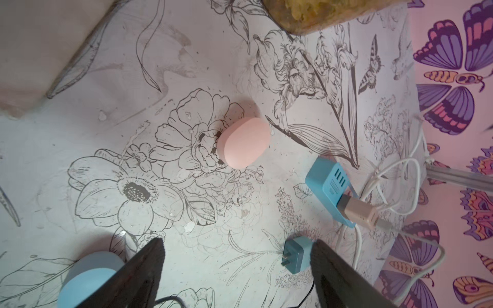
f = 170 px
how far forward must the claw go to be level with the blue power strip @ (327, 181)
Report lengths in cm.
14.7cm
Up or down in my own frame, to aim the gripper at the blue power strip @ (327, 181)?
down
